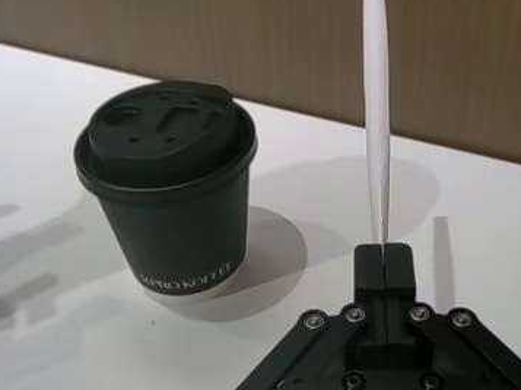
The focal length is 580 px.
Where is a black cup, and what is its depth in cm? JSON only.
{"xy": [165, 151], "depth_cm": 26.1}
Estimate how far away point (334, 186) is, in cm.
40.8
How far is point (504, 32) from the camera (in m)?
0.391
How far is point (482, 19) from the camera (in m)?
0.392
